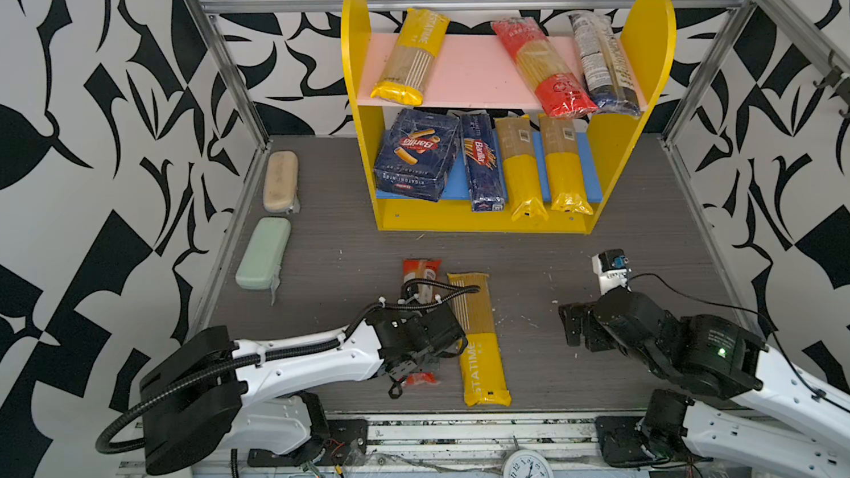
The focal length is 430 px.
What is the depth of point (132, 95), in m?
0.774
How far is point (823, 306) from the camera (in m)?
0.664
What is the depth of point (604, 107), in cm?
69.3
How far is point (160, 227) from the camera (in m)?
0.855
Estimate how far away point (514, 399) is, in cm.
79.3
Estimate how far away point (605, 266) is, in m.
0.646
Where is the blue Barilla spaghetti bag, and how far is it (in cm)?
(485, 167), 92.7 cm
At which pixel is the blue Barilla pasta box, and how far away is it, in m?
(414, 153), 0.917 m
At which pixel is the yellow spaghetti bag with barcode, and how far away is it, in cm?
(558, 132), 100.4 cm
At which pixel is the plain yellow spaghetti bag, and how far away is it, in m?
(517, 139), 0.991 m
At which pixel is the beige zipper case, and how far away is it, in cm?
(282, 186), 107.3 cm
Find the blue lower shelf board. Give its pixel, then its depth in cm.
(591, 145), 98.9 cm
